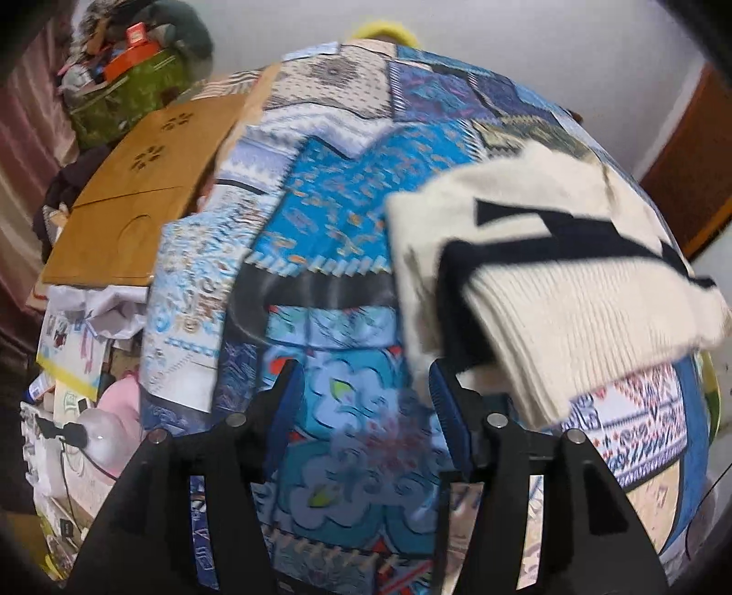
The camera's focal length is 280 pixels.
Query: Is pixel (234, 124) nearer to the point the photo was taken from than pixel (328, 409)?
Result: No
Query: From this vantage point, how far off is pixel (387, 242)?
Result: 22 cm
Query: I need to know: is pixel (190, 402) nearer the camera than pixel (367, 93) is?
Result: Yes
Query: nearer the camera? pixel (133, 257) or pixel (142, 406)
Result: Pixel (142, 406)
Query: Q: distance between pixel (387, 242) and pixel (328, 409)?
Result: 13 cm
